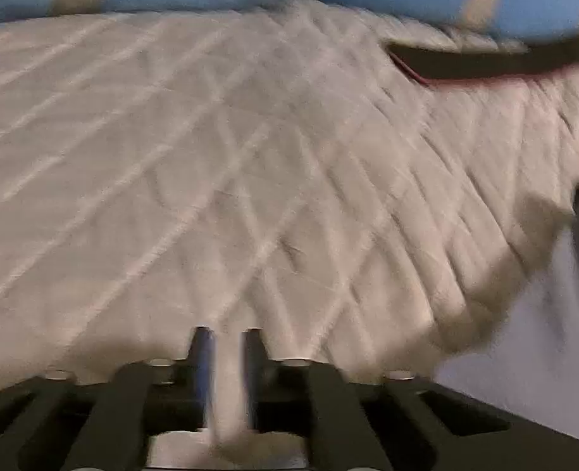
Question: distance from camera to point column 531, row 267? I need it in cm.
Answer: 28.0 centimetres

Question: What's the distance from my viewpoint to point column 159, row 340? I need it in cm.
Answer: 19.2 centimetres

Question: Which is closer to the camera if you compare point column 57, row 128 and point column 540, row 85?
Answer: point column 57, row 128

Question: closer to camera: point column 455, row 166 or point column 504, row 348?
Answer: point column 504, row 348

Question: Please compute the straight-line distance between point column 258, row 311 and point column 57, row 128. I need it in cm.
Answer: 16.6 centimetres

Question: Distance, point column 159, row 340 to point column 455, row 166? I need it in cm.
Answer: 23.8 centimetres

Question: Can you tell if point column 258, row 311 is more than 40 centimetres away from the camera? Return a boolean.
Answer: false

